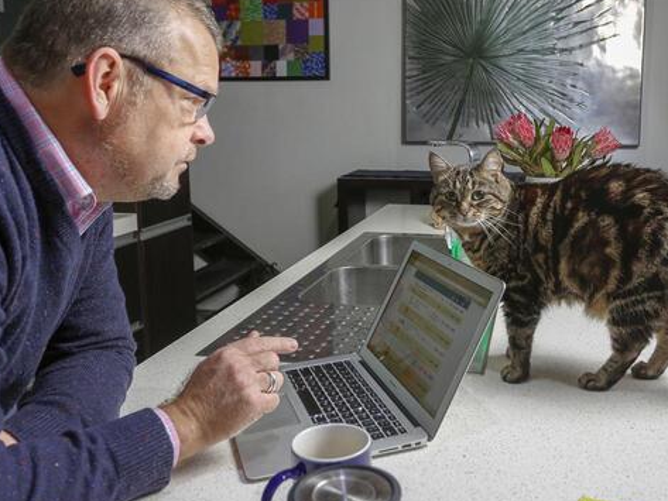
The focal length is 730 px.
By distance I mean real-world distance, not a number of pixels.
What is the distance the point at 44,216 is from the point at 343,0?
346cm

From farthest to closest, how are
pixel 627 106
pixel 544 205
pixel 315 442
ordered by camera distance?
pixel 627 106 → pixel 544 205 → pixel 315 442

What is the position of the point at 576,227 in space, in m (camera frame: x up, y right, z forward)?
(0.04, 0.42, 1.30)

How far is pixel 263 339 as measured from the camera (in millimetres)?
1121

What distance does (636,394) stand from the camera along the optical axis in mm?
1235

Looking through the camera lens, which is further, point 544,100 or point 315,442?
point 544,100

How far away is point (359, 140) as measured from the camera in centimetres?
421

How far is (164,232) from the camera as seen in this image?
3.52 m

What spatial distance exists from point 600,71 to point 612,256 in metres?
2.96

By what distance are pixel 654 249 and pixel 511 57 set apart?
2973 mm

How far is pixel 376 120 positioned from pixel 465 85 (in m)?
0.52

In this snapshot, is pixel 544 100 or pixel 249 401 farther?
pixel 544 100

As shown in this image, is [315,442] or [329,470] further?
[315,442]

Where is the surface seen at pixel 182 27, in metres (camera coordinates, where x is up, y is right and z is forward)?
(0.28, -0.19, 0.93)

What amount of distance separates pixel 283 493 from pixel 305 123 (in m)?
3.49

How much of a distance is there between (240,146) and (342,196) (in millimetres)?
812

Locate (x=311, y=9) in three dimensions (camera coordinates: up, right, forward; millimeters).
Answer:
(1348, -128, 4112)

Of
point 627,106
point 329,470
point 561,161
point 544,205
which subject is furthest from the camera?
point 627,106

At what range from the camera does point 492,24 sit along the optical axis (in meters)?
3.92

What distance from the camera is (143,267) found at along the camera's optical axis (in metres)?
3.34

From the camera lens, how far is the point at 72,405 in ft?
3.45

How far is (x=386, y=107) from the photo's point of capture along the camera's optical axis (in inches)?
163

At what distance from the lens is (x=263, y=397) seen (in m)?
0.98
